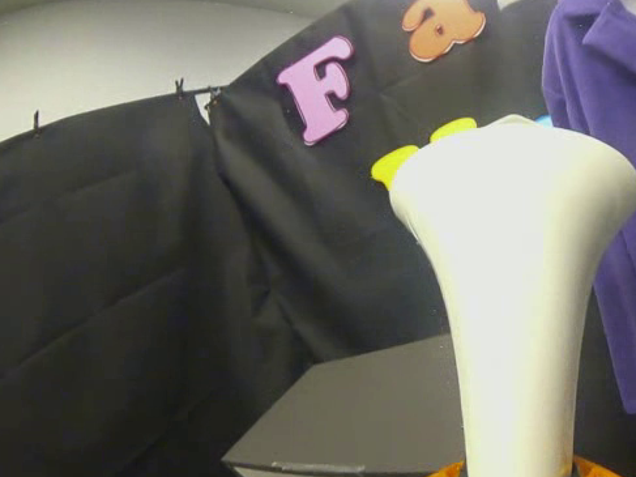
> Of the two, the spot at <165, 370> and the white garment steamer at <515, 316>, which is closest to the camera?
The white garment steamer at <515, 316> is closer.
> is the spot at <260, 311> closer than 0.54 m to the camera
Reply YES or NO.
NO.
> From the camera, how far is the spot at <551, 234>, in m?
Depth: 0.111 m.
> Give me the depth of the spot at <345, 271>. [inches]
46.2 in.
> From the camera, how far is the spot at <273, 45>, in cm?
Approximately 238.5 cm.
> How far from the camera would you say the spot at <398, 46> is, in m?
Maybe 1.030 m.
